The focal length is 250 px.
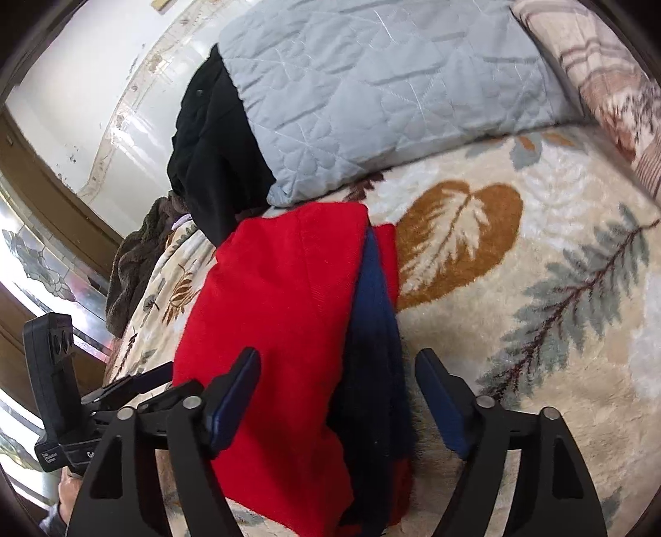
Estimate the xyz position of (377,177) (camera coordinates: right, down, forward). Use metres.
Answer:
(0.051, -0.129, 0.288)

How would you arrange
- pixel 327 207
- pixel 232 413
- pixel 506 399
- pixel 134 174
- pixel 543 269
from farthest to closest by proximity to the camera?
pixel 134 174, pixel 327 207, pixel 543 269, pixel 506 399, pixel 232 413

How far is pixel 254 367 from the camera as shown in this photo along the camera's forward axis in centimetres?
10.5

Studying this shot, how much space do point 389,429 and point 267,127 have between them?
334 millimetres

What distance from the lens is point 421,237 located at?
0.666ft

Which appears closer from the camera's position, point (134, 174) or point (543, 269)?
point (543, 269)

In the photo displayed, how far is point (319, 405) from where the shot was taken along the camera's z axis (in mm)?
115

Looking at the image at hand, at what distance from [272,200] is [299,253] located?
0.800ft

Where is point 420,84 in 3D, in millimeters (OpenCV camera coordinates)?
(90, -210, 197)

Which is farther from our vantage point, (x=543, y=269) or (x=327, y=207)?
(x=327, y=207)

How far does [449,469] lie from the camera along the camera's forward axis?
97 millimetres

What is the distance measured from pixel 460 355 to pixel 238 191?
0.353m

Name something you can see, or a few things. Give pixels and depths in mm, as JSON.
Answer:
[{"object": "garment", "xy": [281, 298], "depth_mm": 155}]

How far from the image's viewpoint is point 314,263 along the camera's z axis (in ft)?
0.541

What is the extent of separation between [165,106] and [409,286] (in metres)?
1.782

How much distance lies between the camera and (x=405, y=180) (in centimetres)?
25.7

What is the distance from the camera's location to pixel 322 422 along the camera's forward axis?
112mm

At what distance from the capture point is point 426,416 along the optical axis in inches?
4.86
